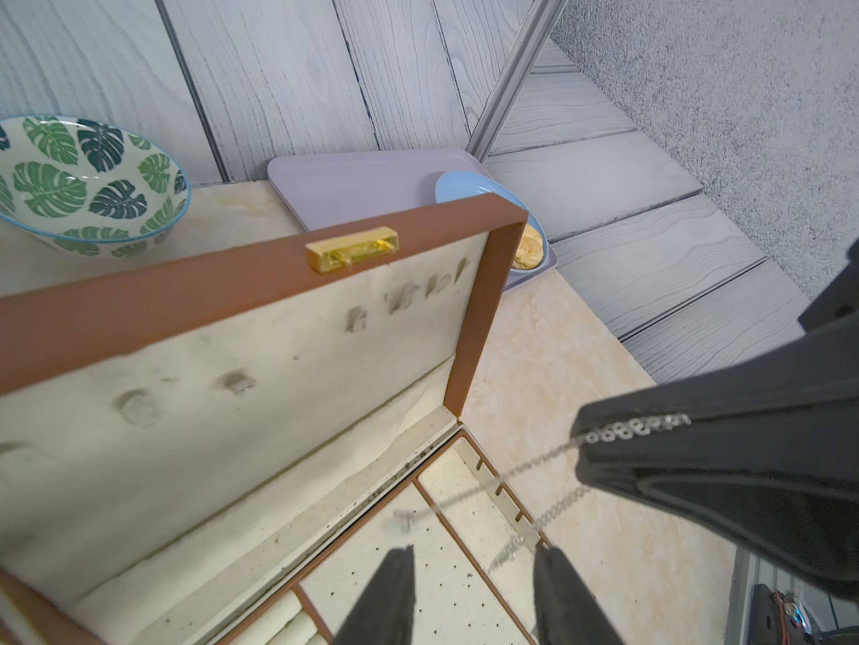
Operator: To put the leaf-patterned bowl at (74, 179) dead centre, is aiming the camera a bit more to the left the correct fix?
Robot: Yes
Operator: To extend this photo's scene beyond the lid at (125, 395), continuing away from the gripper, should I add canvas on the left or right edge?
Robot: Left
